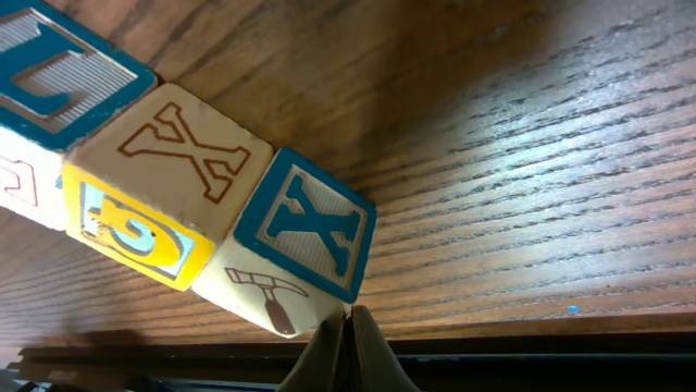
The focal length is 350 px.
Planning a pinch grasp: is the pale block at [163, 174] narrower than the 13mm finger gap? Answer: No.
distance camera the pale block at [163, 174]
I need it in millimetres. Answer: 68mm.
